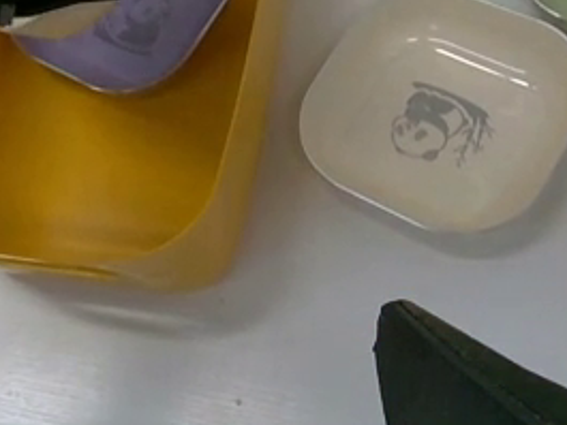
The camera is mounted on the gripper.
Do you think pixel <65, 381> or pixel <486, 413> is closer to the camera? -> pixel <486, 413>
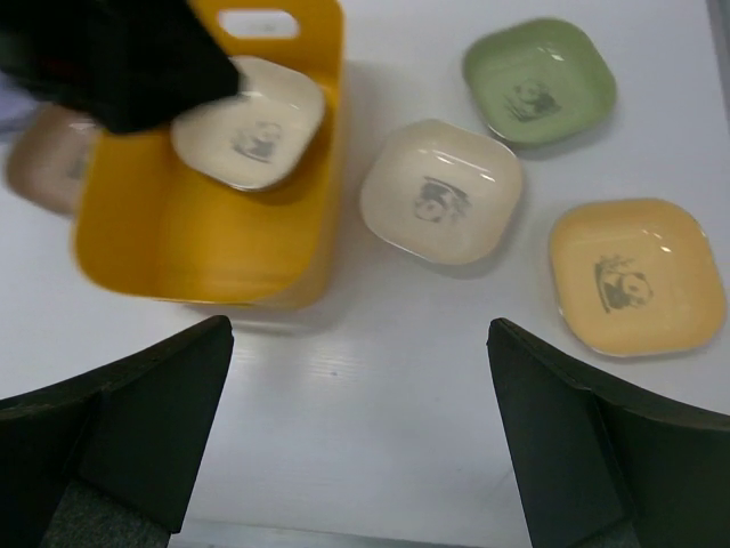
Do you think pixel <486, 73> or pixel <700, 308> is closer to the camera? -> pixel <700, 308>
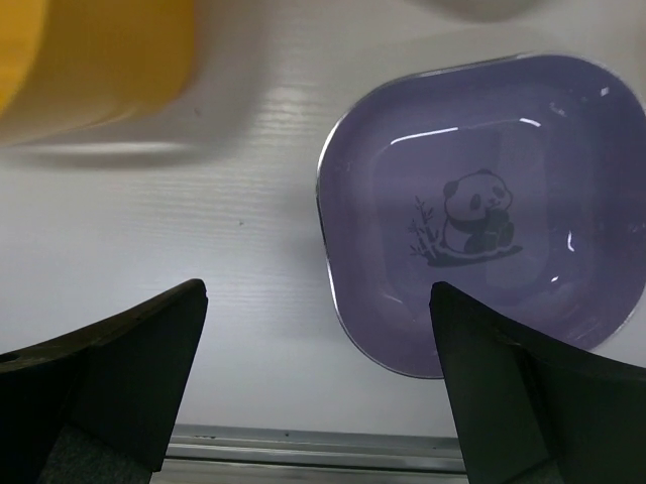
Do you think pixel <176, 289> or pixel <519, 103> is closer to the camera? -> pixel <176, 289>
